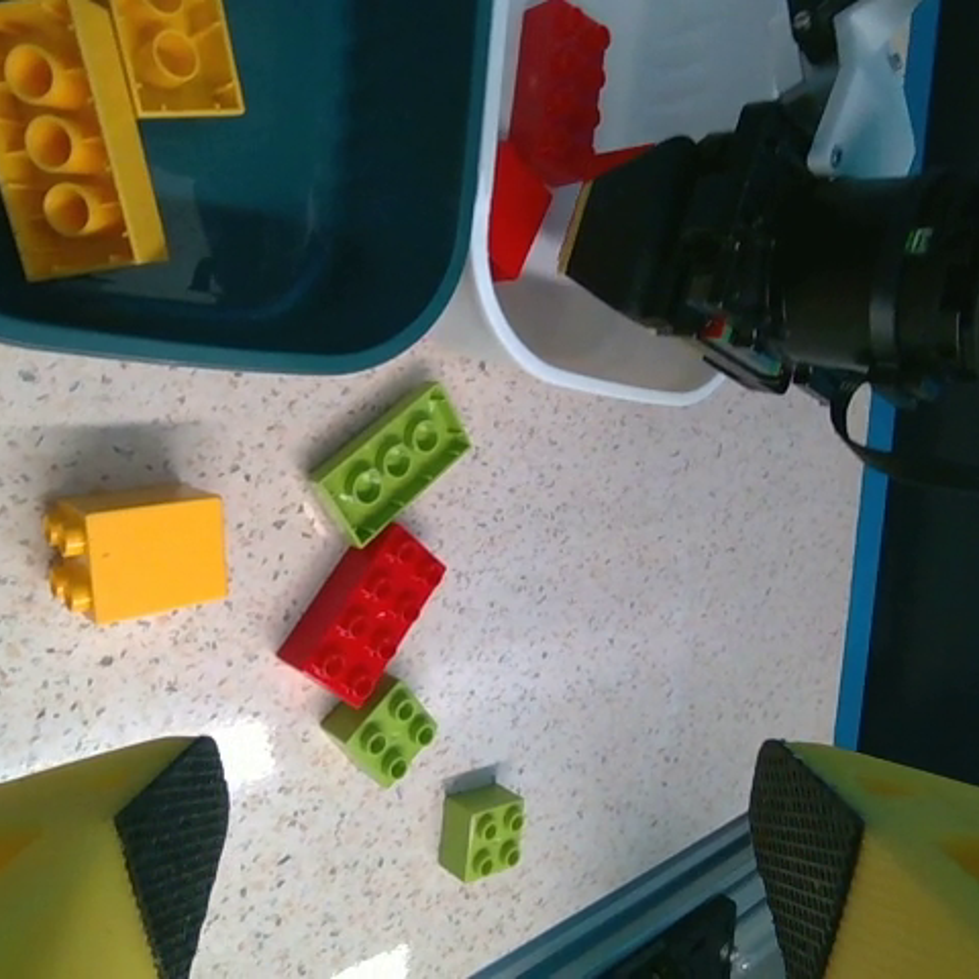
Passing an item from the spot of the orange brick at pixel [141, 551] to the spot of the red brick at pixel [359, 610], which image direction does it move: left or right?
Right
If the gripper were lined up over the orange brick at pixel [141, 551] but meant to reach the red brick at pixel [359, 610], which way should it shift in the image, right or left?
Right
